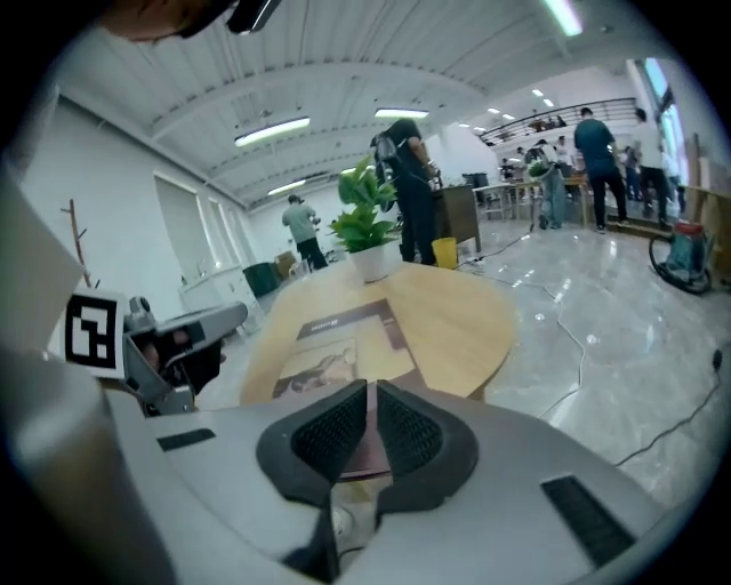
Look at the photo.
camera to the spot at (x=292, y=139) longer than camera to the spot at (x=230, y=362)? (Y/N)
Y
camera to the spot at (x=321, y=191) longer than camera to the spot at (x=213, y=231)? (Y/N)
Y
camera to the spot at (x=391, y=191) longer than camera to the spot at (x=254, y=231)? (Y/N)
N
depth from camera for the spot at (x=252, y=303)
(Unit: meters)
2.39
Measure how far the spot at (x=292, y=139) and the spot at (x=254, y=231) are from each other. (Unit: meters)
3.05
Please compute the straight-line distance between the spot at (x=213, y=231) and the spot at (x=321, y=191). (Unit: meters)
3.35
